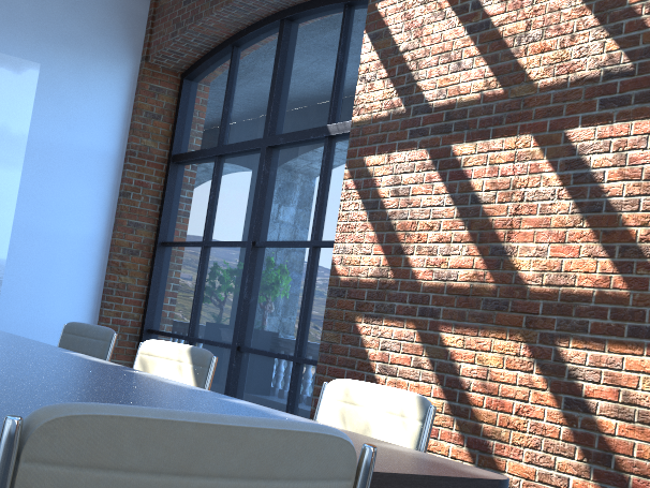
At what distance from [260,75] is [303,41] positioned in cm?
65

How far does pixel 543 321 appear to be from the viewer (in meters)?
4.33

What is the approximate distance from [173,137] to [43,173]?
50.8 inches

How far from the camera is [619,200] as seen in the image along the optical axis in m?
4.10

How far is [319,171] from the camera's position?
6.98m

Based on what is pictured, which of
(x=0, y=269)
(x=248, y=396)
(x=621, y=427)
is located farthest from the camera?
(x=0, y=269)

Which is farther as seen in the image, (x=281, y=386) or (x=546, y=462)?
(x=281, y=386)

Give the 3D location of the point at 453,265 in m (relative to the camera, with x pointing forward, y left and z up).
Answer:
(4.88, -0.65, -0.11)

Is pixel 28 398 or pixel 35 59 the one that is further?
pixel 35 59

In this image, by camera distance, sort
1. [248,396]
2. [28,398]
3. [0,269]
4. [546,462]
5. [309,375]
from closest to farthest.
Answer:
[28,398]
[546,462]
[309,375]
[248,396]
[0,269]

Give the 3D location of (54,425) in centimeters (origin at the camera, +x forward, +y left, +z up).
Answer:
(113, 33, -22)

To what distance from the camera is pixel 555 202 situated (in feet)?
14.4

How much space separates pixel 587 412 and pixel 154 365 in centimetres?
186

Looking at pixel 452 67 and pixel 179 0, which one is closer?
pixel 452 67

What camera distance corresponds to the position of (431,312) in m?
4.96

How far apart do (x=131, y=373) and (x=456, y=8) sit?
288 cm

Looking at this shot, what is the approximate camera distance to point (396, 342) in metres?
5.15

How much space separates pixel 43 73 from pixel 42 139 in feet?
1.99

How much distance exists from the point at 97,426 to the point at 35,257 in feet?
25.2

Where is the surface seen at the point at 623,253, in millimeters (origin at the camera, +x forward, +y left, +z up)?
(4033, -1240, -40)

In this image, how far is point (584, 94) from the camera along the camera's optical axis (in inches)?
172

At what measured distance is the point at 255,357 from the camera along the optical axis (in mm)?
7265

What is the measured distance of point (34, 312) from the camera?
8.46 m
